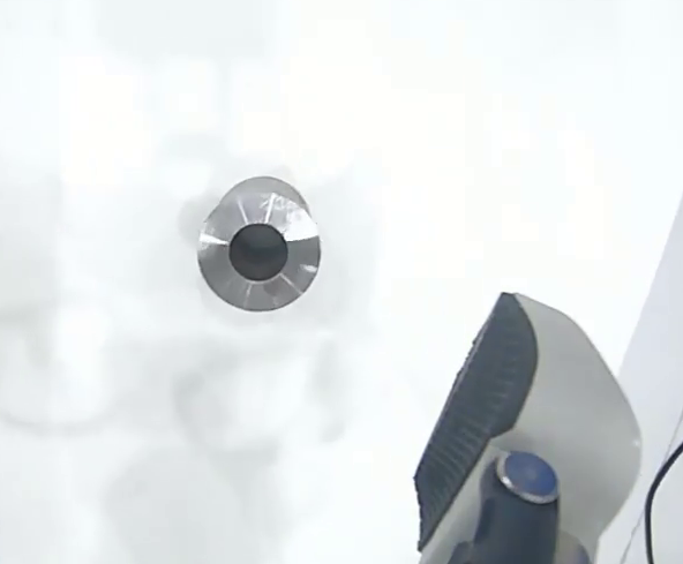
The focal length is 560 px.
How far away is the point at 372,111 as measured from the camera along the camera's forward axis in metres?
0.211

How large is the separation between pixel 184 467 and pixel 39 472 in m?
0.071

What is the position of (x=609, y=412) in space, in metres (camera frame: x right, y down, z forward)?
(0.040, 0.021, 0.092)

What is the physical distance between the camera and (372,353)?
239 millimetres

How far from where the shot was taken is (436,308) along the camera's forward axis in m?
0.236

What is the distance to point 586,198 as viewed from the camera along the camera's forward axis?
0.751ft

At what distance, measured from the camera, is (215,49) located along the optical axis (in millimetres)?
199

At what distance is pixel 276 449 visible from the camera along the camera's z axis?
0.816 feet

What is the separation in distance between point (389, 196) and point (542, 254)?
6.4cm

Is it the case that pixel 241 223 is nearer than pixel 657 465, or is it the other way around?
pixel 241 223

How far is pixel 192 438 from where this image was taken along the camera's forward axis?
0.243m

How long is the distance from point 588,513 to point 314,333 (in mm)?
156

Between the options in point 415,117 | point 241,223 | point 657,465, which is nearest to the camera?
point 241,223

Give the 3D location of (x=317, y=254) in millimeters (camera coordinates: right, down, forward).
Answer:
(-8, -5, 173)

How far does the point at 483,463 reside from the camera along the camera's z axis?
3.33 inches

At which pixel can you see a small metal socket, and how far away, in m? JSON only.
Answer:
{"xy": [257, 246], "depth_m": 0.171}

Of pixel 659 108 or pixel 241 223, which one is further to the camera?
pixel 659 108

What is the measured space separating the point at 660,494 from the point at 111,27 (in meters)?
1.124
